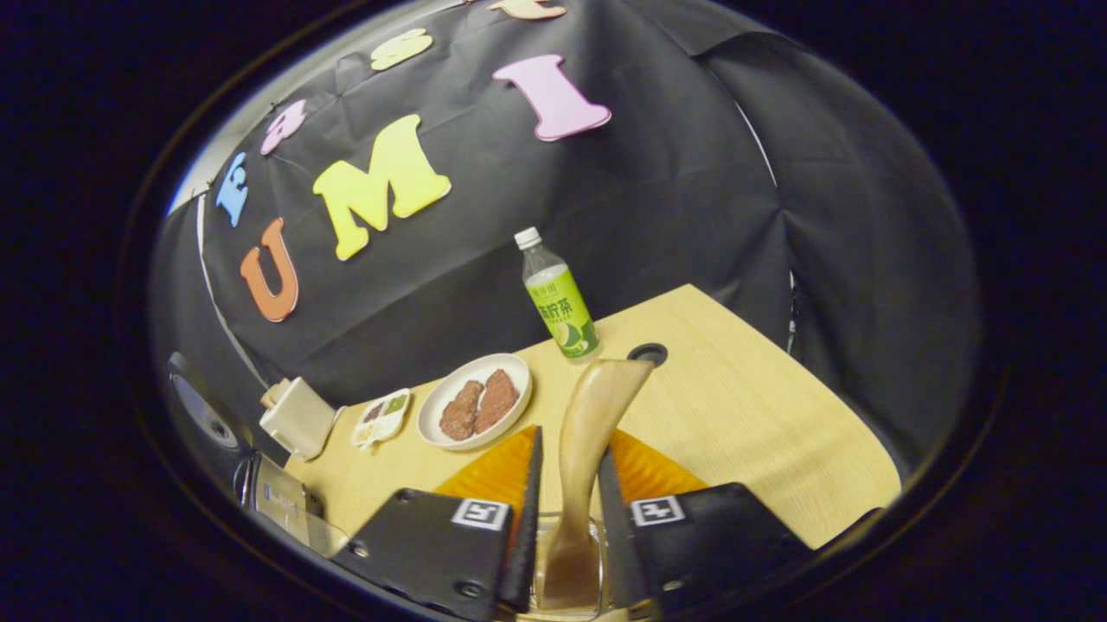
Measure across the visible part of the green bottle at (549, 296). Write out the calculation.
Physical span ~ 6.5 cm
Opposite edges: (533, 304), (575, 284)
Span in the image = sqrt((575 - 533)**2 + (304 - 284)**2) = 47 px
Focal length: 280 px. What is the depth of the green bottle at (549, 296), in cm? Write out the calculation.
Distance from the camera = focal length * physical span / span in the image = 280 * 6.5 / 47 = 38.7 cm
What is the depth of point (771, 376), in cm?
23.2
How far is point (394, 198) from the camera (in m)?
0.492
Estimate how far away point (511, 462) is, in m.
0.105
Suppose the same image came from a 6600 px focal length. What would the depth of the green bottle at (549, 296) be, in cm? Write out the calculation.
Distance from the camera = focal length * physical span / span in the image = 6600 * 6.5 / 47 = 912.8 cm
